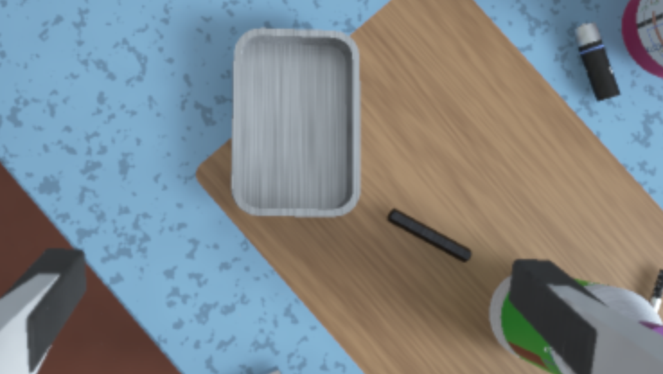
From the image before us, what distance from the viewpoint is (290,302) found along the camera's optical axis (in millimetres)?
373

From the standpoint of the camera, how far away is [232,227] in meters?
0.367

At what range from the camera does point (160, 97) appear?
0.360 meters

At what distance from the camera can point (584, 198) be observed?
0.412 metres

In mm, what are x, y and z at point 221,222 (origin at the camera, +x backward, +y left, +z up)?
(-366, 68, -21)

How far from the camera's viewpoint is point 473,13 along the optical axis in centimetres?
40.1

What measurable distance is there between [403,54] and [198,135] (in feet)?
0.468

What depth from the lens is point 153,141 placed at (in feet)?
1.177

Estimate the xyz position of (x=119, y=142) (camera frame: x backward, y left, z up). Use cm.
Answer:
(-35.4, 13.1, 2.7)

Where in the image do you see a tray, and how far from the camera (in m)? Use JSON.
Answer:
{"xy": [295, 123], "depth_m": 0.373}

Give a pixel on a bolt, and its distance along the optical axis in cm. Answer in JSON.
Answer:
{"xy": [658, 288], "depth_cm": 41.2}

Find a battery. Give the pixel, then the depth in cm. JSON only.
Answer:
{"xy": [595, 62], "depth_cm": 40.3}

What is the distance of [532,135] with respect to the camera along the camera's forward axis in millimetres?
406

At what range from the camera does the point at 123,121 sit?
0.355 m
